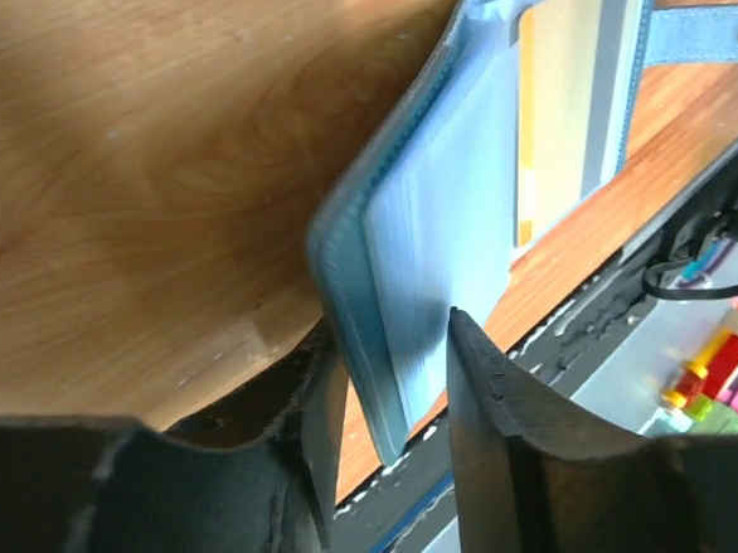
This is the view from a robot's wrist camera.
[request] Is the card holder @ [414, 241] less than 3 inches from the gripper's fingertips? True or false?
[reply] true
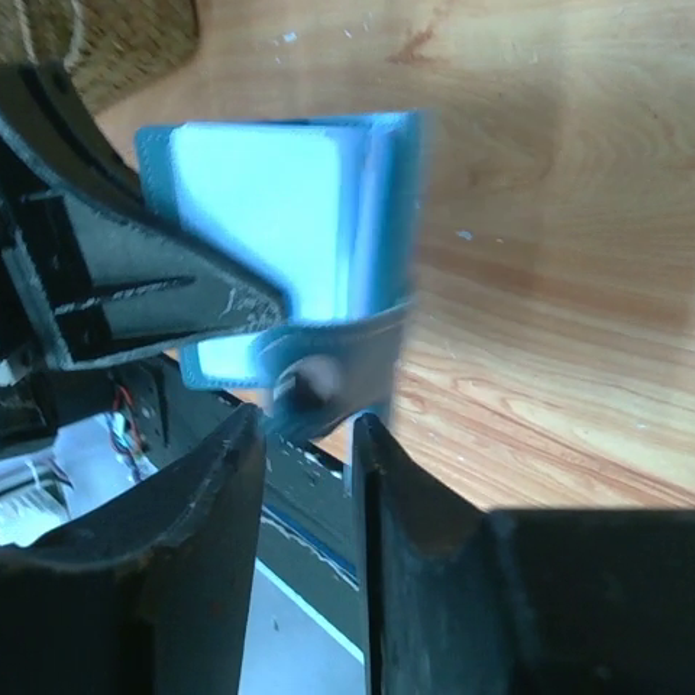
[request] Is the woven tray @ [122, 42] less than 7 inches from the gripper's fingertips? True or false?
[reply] false
